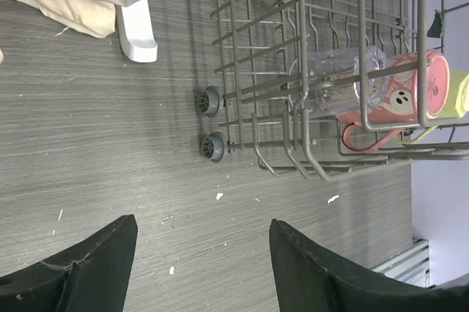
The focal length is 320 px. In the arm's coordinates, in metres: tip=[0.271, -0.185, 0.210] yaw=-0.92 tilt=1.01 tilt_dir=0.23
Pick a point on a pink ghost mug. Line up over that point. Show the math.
Pink ghost mug: pixel (398, 107)
Spot straight below the gripper: (91, 202)
Offset right in the image ≈ 0.329 m
Offset up in the image ≈ 0.118 m
Image right, in the arm's axes = (cos(yaw), sin(yaw)) = (cos(-0.92), sin(-0.92)) = (0.606, -0.796)
Image up, in the arm's axes = (-sin(yaw), cos(yaw)) = (0.796, 0.606)
Move = offset right × image right + offset up × image up = 0.329 × (0.606, -0.796) + 0.118 × (0.796, 0.606) = (0.293, -0.190) m
New position = tip + move = (0.271, -0.185) + (0.293, -0.190) = (0.564, -0.375) m
Length of the move = √(0.293² + (-0.190)²) = 0.349 m
Lined up already (within 0.02 m)? 0.349 ≥ 0.02, so no
